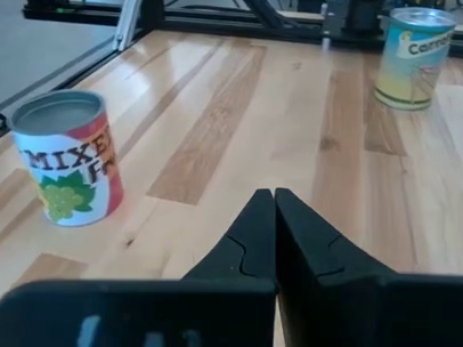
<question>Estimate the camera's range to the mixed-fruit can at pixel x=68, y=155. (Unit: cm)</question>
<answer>Roughly 24.4 centimetres from the viewpoint.</answer>
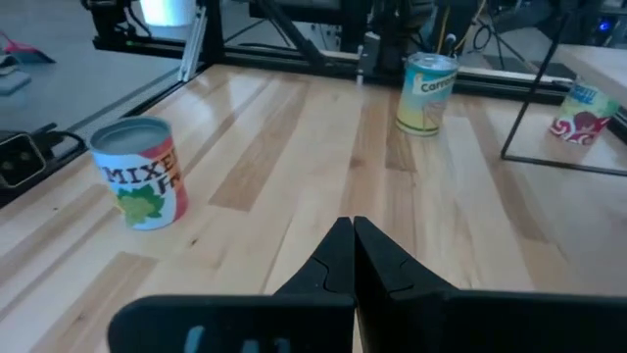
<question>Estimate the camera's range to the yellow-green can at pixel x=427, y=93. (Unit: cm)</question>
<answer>Roughly 42.2 centimetres from the viewpoint.</answer>
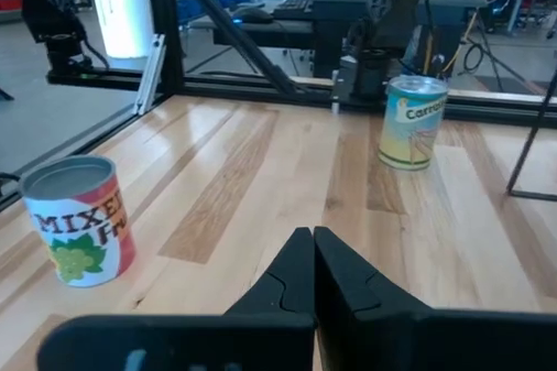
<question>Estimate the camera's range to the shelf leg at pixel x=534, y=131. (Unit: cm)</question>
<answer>Roughly 35.7 centimetres from the viewpoint.</answer>
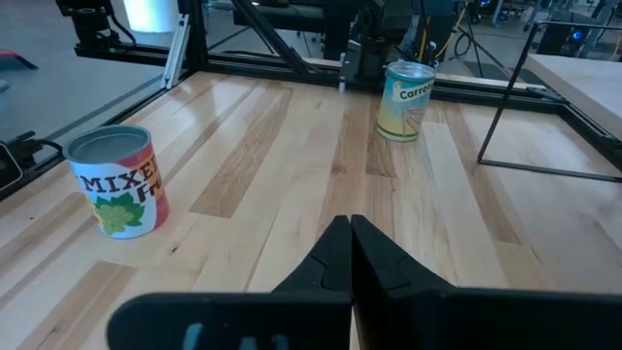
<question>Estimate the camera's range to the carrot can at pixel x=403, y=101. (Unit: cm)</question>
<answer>Roughly 43.4 centimetres from the viewpoint.</answer>
